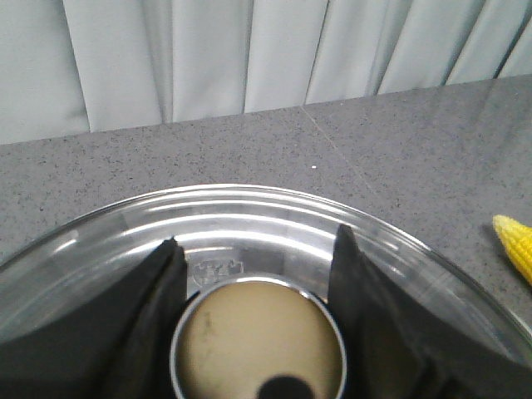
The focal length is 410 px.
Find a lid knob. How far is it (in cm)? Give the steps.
Pixel: (258, 344)
Opposite edges: (173, 336), (341, 336)
Size in the image = 341 − 173 = 168 px
Real size ≈ 4.0 cm
Depth = focal length × real size / size in the image = 410 × 4.0 / 168 = 9.8 cm
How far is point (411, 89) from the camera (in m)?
0.653
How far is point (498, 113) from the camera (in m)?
0.626
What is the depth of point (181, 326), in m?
0.097
